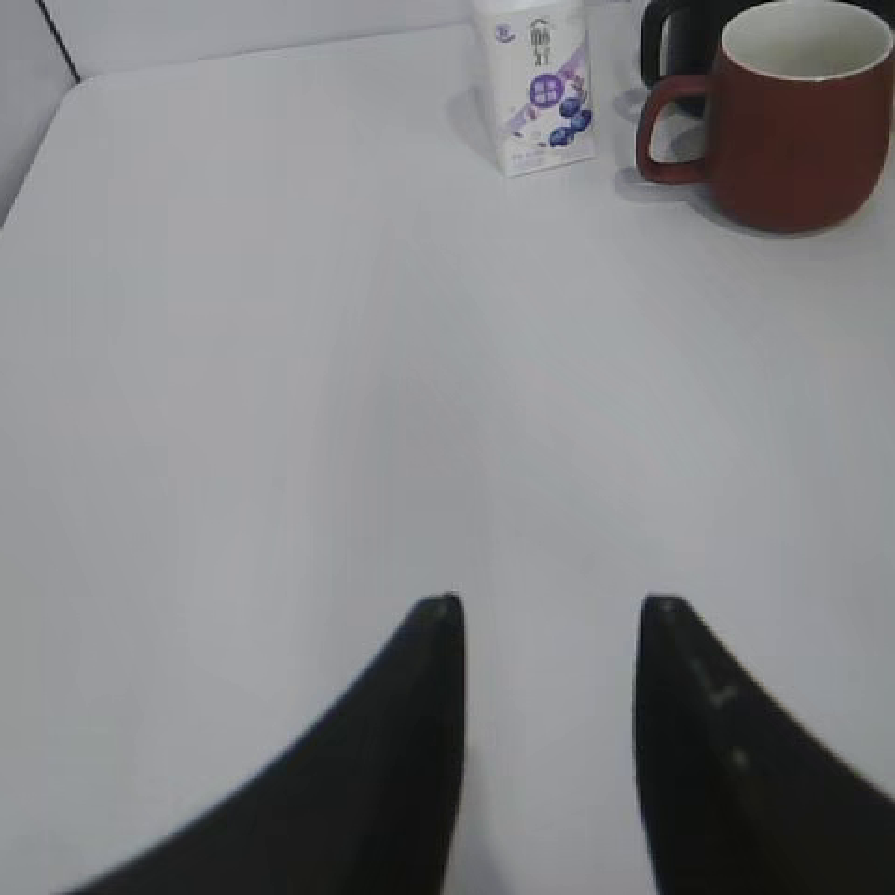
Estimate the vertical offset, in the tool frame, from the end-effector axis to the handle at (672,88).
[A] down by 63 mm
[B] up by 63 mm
[B]
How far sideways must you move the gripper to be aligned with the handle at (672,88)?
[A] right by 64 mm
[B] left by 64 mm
[A]
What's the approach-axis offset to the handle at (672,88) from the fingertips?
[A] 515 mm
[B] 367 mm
[B]
